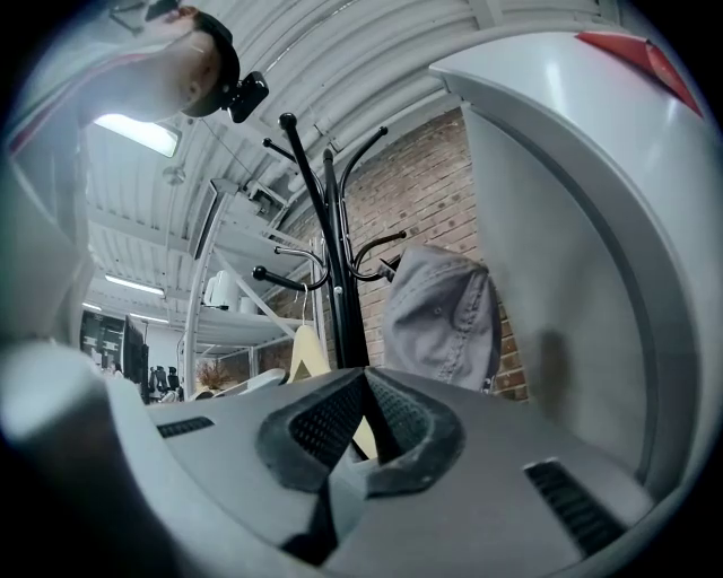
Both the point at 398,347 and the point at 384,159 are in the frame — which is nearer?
the point at 398,347

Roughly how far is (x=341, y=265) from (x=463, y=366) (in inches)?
8.82

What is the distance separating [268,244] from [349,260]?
0.803m

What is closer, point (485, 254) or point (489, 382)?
point (489, 382)

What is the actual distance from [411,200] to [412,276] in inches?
32.65

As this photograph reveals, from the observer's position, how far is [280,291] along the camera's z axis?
4.674 feet

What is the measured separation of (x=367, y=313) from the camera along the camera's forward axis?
0.851 metres

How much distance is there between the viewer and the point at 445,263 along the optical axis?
0.490 feet

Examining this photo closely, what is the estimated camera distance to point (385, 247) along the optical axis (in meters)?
0.866

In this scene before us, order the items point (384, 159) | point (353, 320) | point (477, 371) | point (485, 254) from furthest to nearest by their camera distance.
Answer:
point (384, 159)
point (485, 254)
point (353, 320)
point (477, 371)

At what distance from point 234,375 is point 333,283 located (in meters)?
2.306

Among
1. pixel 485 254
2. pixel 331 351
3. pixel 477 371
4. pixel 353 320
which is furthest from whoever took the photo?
pixel 331 351

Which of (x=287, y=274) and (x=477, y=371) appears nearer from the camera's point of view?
(x=477, y=371)

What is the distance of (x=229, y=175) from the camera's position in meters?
1.252

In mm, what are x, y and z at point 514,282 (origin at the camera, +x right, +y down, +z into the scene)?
(366, -10, 335)

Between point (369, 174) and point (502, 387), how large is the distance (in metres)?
1.378

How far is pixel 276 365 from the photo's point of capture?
126.2cm

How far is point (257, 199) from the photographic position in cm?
129.9

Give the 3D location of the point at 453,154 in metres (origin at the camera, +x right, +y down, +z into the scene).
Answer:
(0.489, -0.722, 0.727)

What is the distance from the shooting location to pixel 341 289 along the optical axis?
0.907ft

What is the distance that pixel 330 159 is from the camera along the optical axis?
0.384m

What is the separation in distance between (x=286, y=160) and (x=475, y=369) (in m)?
1.447

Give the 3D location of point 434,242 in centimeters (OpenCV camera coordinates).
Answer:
(31.5, -19.9, 71.6)
